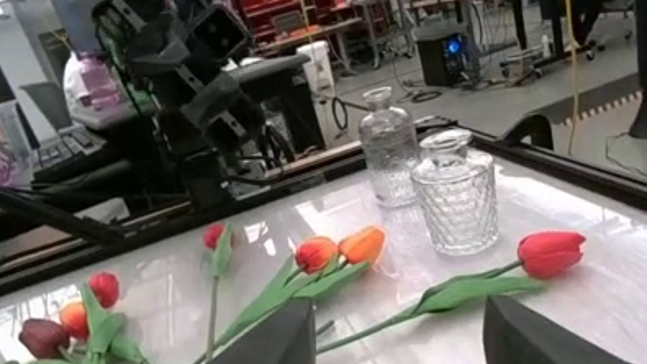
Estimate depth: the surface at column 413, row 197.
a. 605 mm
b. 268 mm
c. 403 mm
a
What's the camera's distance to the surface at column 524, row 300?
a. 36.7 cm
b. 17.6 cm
a
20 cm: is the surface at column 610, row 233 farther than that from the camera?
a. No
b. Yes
b
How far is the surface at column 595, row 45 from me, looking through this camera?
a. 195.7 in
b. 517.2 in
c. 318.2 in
a
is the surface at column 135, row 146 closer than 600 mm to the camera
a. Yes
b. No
b
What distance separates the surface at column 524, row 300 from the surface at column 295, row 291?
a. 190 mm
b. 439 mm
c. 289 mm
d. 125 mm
a
